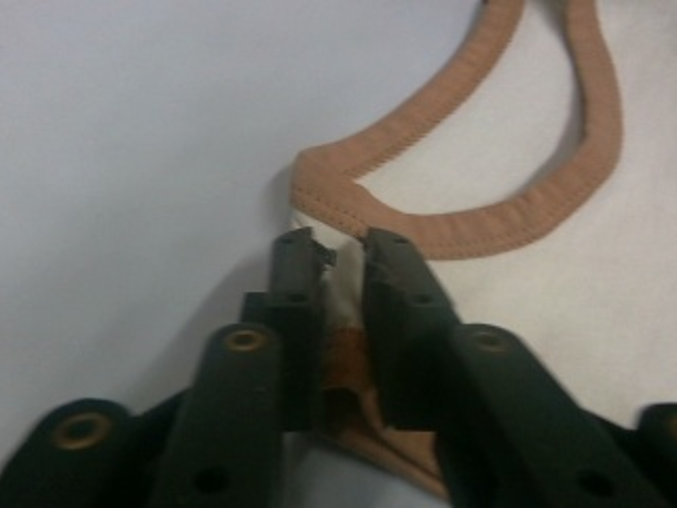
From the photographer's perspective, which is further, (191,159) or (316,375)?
(191,159)

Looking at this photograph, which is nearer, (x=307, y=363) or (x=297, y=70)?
(x=307, y=363)

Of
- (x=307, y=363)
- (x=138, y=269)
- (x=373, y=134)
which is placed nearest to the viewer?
(x=307, y=363)

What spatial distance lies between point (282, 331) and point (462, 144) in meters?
0.080

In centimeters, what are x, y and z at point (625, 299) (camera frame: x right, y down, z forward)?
(6.9, 1.1, 11.7)

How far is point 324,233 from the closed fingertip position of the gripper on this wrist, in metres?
0.017

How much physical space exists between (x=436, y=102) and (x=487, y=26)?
0.036 m

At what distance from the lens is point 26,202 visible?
105mm

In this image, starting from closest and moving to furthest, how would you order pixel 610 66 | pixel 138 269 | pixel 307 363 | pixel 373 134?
pixel 307 363 < pixel 138 269 < pixel 373 134 < pixel 610 66

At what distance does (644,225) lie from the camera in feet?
0.414

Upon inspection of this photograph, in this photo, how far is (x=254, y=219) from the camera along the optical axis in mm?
111

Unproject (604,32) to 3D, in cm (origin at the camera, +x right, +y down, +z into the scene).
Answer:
(8.3, -6.9, 15.1)

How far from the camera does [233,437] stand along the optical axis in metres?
0.052

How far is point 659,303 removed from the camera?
0.388 ft

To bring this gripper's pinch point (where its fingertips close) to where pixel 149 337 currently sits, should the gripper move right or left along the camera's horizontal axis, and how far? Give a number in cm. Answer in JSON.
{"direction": "left", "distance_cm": 4.1}

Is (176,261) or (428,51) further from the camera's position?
(428,51)

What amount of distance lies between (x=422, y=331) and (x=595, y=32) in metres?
0.130

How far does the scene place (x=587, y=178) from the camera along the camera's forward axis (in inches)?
5.05

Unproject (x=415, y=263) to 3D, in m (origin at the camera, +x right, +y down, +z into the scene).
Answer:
(0.014, 0.002, 0.088)

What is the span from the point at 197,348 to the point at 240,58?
3.26 inches

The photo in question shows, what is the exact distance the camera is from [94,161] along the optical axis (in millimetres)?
111

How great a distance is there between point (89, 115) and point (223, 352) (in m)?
0.088

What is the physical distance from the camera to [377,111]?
0.128 metres

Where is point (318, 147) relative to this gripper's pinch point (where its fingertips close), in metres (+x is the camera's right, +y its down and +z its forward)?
(-0.005, -0.034, 0.007)

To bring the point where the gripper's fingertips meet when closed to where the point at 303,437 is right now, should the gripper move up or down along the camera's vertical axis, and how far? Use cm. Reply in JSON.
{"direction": "down", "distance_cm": 2.7}

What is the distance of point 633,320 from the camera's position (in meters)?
0.116
